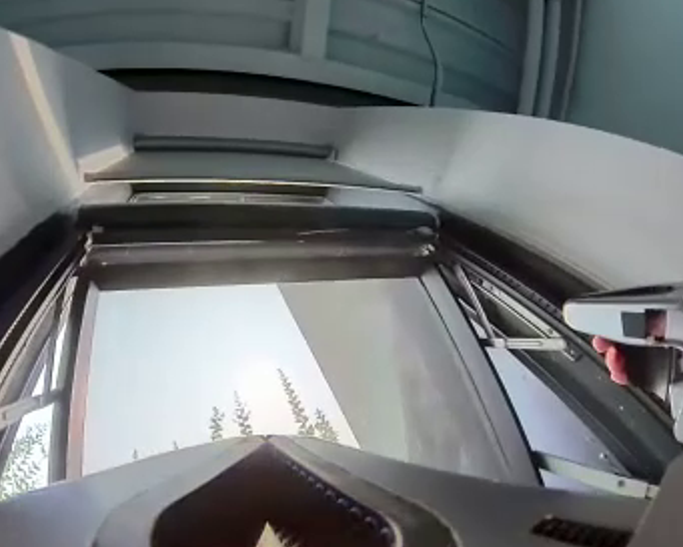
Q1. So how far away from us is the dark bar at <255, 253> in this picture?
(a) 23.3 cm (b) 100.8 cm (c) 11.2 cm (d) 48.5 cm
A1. d

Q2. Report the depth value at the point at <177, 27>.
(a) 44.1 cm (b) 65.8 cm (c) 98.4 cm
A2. c

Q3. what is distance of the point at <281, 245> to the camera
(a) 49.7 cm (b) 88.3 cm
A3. a

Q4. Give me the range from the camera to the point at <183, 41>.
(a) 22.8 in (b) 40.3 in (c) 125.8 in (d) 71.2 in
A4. b

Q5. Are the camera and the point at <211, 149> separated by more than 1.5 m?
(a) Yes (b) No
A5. b

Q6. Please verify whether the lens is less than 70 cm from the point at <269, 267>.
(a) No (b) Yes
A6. b

